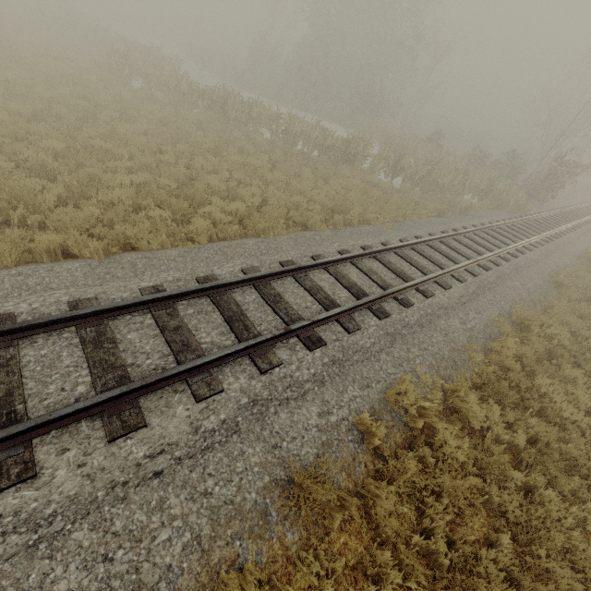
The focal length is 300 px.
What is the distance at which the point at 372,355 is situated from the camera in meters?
5.80

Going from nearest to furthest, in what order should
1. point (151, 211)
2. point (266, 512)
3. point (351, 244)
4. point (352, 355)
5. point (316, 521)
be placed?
point (266, 512) → point (316, 521) → point (352, 355) → point (151, 211) → point (351, 244)

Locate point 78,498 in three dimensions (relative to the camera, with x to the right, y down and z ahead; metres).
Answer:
(-2.20, 2.06, 3.00)

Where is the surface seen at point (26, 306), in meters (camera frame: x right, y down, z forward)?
(-4.05, 0.16, 4.45)

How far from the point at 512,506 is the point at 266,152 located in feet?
54.9

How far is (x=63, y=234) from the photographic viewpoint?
6.45m

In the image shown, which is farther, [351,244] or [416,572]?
[351,244]

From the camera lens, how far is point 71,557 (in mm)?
2736

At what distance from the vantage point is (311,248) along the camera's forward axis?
832cm

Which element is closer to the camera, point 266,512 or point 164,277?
point 266,512

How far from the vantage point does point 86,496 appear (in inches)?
119

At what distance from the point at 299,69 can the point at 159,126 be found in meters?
26.4

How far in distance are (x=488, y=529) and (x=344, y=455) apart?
2.45 meters

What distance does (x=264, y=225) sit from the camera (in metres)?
8.57

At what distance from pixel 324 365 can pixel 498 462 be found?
3111 millimetres

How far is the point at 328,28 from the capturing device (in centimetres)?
3131

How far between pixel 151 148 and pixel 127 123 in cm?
352

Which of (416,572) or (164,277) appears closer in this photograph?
(416,572)

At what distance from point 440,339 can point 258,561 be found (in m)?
5.49

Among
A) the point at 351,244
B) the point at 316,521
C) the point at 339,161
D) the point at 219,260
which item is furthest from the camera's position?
the point at 339,161

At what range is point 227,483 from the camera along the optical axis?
3508 millimetres
